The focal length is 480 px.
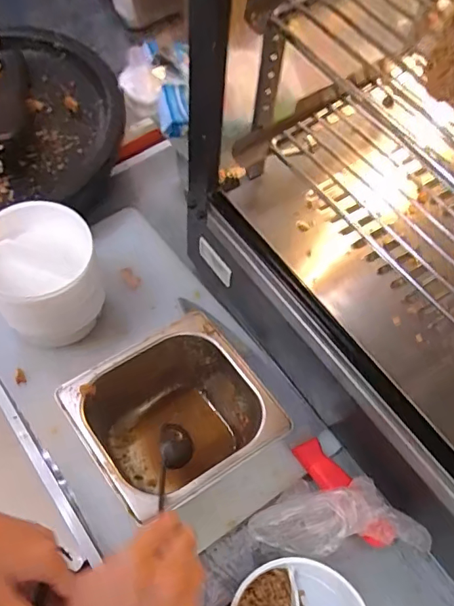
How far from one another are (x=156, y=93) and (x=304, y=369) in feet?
1.16

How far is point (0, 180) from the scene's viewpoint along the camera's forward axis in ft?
2.18

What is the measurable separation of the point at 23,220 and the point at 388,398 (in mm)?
437

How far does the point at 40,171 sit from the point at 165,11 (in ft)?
1.32

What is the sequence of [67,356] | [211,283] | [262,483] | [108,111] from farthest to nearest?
1. [108,111]
2. [211,283]
3. [67,356]
4. [262,483]

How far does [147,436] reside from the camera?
513 millimetres

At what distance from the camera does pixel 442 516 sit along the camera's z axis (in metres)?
0.50

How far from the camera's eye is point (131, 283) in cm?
63.6

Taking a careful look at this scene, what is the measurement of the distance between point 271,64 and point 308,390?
0.32 meters

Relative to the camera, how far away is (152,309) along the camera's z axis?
2.070 feet

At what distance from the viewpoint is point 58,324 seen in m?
0.54

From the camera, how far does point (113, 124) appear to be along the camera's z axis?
0.69 metres

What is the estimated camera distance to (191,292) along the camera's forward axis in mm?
647

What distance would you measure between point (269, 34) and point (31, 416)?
0.43 m

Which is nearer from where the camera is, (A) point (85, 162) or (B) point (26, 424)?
(B) point (26, 424)

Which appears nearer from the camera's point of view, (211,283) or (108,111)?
(211,283)

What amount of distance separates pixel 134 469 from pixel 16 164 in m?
0.44

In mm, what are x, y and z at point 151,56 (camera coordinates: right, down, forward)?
(-89, -257, 612)

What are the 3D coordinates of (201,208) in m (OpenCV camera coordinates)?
(-0.033, -0.094, 0.575)

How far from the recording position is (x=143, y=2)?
0.91 meters

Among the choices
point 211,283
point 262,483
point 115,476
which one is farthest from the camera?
point 211,283

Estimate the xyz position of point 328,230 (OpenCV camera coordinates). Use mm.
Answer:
(106, -67, 574)

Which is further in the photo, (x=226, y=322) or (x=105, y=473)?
(x=226, y=322)
